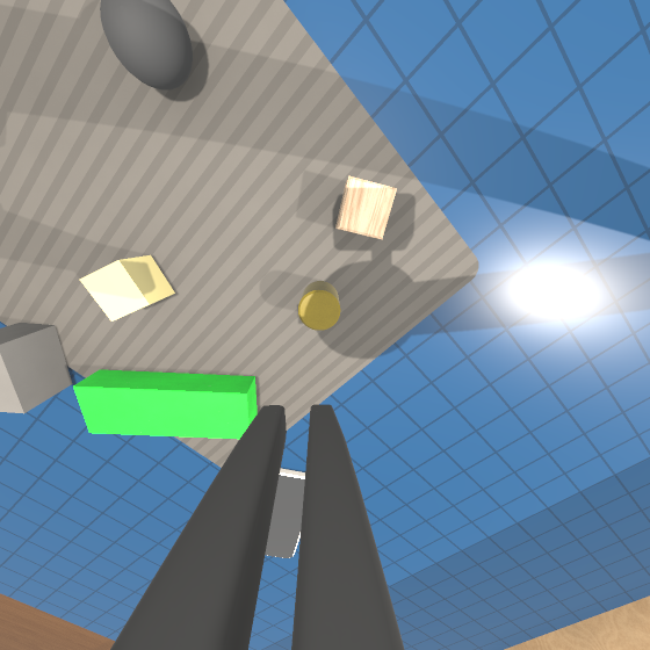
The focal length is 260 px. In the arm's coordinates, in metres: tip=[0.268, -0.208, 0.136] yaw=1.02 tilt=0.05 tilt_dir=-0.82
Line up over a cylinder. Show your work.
Cylinder: pixel (319, 305)
Spot straight below the gripper: (312, 322)
Gap right in the image ~ 0.006 m
Gap up in the image ~ 0.013 m
Image right, in the arm's axes = (cos(yaw), sin(yaw)) = (cos(1.02), sin(1.02)) = (0.523, 0.852)
Image up, in the arm's axes = (-sin(yaw), cos(yaw)) = (-0.852, 0.523)
Move = gap right * image right + gap up * image up = 0.006 * (0.523, 0.852) + 0.013 * (-0.852, 0.523) = (-0.008, 0.012) m
Goal = tip + move = (0.268, -0.208) + (-0.008, 0.012) = (0.260, -0.196) m
Length of the move = sqrt((-0.008)**2 + 0.012**2) = 0.014 m
Lined up to begin with (within 0.02 m)? 0.014 < 0.02, so yes
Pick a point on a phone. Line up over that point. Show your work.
Phone: pixel (287, 514)
Spot straight below the gripper: (312, 322)
Gap right in the image ~ -0.040 m
Gap up in the image ~ -0.257 m
Image right, in the arm's axes = (cos(yaw), sin(yaw)) = (cos(1.02), sin(1.02)) = (0.523, 0.852)
Image up, in the arm's axes = (-sin(yaw), cos(yaw)) = (-0.852, 0.523)
Move = gap right * image right + gap up * image up = -0.040 * (0.523, 0.852) + (-0.257) * (-0.852, 0.523) = (0.198, -0.168) m
Goal = tip + move = (0.268, -0.208) + (0.198, -0.168) = (0.466, -0.376) m
Length of the move = sqrt(0.198**2 + (-0.168)**2) = 0.260 m
Lined up to begin with (within 0.02 m)? 0.260 >= 0.02, so no
